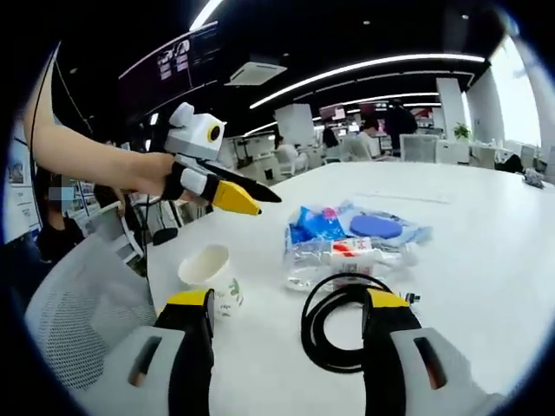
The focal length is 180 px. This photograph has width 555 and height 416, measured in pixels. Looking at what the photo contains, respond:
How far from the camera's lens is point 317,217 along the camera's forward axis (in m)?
0.363

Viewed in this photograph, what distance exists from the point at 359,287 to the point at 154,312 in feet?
1.043

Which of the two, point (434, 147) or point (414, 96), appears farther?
point (414, 96)

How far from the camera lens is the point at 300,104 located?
16.804ft

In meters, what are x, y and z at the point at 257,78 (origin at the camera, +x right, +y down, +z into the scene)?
(-0.552, -2.593, 2.856)

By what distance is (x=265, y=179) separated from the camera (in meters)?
5.285

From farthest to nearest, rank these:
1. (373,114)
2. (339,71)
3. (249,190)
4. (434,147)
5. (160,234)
(339,71), (373,114), (434,147), (160,234), (249,190)

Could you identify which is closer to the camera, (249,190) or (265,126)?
(249,190)

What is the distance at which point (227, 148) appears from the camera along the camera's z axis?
16.952ft

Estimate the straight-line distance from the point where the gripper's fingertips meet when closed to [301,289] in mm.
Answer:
113

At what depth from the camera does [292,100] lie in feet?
16.828

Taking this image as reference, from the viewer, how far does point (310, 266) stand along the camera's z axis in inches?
8.33

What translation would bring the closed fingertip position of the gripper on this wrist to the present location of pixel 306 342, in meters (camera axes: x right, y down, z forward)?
(0.009, 0.073, 0.017)

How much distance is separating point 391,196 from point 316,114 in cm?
572.5

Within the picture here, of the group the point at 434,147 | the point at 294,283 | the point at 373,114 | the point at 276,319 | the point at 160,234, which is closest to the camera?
the point at 276,319

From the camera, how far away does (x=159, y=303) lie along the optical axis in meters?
0.227

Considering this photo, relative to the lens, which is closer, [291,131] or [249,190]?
[249,190]

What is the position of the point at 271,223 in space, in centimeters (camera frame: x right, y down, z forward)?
(-3.4, 3.0, 46.0)

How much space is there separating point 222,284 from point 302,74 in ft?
15.627

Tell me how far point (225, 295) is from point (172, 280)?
0.660 ft

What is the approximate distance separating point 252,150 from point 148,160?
216.39 inches

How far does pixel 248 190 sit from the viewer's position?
0.906ft

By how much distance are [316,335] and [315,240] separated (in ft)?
0.418

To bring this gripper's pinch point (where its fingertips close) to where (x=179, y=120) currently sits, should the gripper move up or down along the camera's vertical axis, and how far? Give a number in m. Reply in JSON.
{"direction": "up", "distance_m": 0.178}

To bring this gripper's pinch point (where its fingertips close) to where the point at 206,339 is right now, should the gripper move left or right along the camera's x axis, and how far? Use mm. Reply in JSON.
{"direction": "left", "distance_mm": 51}

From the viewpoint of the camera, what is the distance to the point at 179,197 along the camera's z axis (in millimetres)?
239

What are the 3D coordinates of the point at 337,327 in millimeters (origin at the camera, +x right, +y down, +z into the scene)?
(55, 122, 159)
